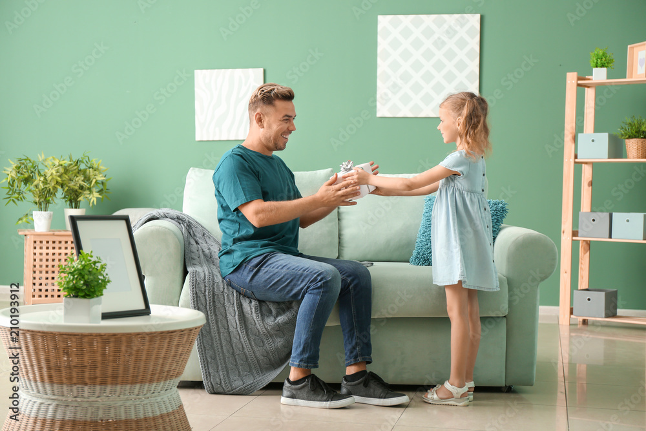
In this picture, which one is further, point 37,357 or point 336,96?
point 336,96

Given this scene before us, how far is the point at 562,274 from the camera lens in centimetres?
349

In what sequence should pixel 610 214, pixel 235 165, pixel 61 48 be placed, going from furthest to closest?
pixel 61 48
pixel 610 214
pixel 235 165

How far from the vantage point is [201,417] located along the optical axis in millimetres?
1819

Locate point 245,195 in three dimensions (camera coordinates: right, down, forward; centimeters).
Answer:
(-26, -7, 195)

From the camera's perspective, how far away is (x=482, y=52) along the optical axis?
3.64m

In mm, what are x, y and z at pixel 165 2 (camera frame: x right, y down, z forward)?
(-1062, -1435, 3934)

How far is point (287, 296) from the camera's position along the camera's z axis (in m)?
1.97

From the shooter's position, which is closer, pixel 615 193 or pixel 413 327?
pixel 413 327

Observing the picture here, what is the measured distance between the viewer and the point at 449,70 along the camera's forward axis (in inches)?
144

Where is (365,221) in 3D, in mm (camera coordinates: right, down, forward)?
(203, 31, 2754)

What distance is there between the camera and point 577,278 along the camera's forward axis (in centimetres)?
365

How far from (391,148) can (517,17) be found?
1118 millimetres

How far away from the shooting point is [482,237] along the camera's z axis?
2004 mm

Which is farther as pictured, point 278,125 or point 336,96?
point 336,96

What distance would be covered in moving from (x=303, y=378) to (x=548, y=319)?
2.16 meters

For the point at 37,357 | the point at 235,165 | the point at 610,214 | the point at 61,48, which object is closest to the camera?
the point at 37,357

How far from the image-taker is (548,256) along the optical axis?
2080 mm

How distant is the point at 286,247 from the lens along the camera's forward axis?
2.09 metres

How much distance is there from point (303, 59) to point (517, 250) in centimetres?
221

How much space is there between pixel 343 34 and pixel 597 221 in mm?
1931

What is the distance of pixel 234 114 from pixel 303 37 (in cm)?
67

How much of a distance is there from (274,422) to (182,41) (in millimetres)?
2917
